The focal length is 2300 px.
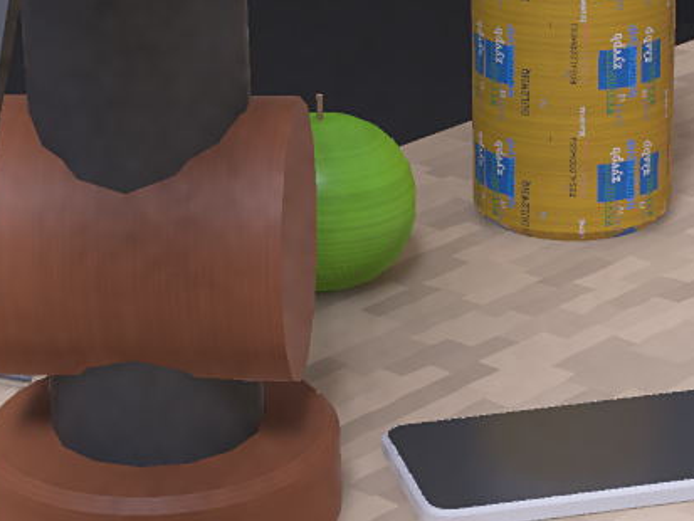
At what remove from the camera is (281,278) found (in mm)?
684

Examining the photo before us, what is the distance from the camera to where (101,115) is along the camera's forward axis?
0.682 m

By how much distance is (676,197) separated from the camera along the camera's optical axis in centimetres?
104.4

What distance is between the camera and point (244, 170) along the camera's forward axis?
0.688 m

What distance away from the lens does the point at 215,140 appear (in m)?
0.695

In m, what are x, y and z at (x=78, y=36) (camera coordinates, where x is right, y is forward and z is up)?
(-0.079, 0.675, 0.066)

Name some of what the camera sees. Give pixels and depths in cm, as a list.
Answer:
- jar (573, 49): 95.8 cm
- phone (604, 456): 78.4 cm

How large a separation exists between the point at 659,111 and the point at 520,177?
6.5 centimetres

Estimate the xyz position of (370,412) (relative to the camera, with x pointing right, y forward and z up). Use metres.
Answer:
(0.008, 0.839, -0.055)

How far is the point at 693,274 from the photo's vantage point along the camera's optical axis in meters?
0.957

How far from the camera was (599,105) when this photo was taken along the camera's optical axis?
3.175ft

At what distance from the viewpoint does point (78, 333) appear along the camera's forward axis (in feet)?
2.298
